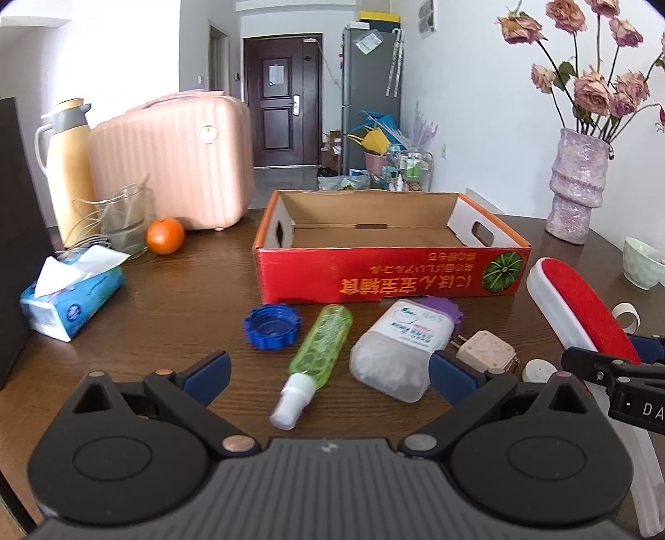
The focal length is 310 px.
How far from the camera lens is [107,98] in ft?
6.368

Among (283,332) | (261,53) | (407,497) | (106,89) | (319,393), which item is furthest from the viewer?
(261,53)

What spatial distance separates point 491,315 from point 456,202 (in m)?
0.265

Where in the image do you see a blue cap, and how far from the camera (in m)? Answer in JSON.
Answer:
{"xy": [272, 326], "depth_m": 0.297}

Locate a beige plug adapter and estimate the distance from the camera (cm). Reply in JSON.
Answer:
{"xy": [486, 351], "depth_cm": 23.3}

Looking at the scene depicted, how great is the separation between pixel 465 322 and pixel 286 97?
15.161ft

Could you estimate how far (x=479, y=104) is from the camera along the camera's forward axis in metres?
1.222

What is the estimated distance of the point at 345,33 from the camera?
2260mm

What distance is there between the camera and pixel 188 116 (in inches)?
15.74

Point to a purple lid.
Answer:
(445, 307)

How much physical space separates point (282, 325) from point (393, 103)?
116.17 inches

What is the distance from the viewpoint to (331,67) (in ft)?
12.330

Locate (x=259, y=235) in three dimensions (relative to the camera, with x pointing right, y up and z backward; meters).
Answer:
(-0.077, 0.044, -0.328)

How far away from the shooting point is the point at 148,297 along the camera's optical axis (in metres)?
0.349

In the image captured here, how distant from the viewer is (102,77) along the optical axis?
1818 millimetres

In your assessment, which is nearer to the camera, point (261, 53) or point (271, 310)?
point (271, 310)

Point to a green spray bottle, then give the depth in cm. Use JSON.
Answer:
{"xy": [320, 353], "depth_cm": 24.0}

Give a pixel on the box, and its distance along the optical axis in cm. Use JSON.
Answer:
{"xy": [391, 274], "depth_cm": 32.6}

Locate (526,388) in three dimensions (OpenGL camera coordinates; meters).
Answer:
(0.062, -0.036, -0.080)

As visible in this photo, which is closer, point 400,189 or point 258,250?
point 258,250

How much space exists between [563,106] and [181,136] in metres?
1.069

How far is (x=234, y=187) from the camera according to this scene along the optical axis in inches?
18.79
